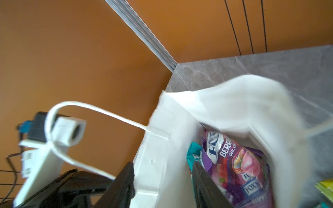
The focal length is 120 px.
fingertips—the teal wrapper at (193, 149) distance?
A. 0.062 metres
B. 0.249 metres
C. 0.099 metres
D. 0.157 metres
D
